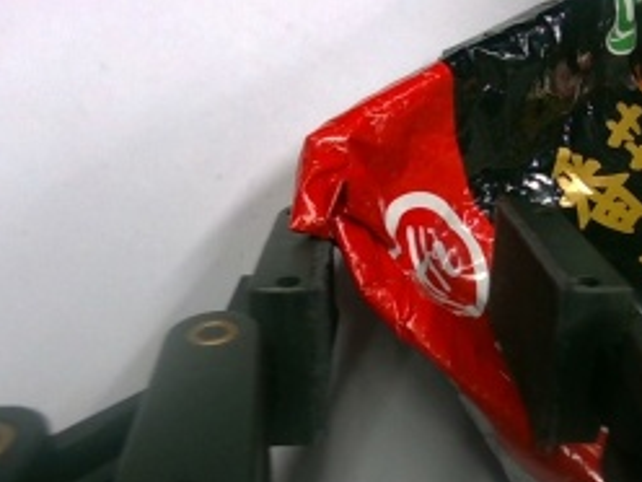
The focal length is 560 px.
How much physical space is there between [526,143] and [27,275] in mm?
103

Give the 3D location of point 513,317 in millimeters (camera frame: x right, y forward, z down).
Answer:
(30, 84, 12)

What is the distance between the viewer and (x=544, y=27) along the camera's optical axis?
11.8 cm

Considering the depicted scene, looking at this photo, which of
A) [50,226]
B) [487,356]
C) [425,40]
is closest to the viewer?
[487,356]

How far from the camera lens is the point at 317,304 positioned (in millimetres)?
75

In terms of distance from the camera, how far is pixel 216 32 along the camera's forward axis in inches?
5.80

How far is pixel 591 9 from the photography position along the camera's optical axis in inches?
5.03

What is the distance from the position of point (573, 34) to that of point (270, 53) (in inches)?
2.92

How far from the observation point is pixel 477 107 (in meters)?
0.110

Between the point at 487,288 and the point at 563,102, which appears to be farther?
the point at 563,102

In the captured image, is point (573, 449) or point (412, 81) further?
point (412, 81)

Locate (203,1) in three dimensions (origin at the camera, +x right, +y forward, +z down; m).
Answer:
(-0.030, 0.152, -0.062)

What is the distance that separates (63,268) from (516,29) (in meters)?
0.100

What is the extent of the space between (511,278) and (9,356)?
83 mm

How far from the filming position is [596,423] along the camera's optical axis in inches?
2.87

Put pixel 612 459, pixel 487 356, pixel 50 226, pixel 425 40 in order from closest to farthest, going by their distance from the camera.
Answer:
1. pixel 612 459
2. pixel 487 356
3. pixel 50 226
4. pixel 425 40

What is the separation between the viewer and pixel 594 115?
0.439 feet

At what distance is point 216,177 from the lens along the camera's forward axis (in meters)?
0.125

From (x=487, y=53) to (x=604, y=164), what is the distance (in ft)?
0.138

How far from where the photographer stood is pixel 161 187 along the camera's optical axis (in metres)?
0.120

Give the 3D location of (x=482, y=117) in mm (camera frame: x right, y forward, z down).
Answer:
(33, 111, -25)

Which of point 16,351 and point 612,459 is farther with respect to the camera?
point 16,351

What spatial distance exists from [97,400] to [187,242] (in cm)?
3.4
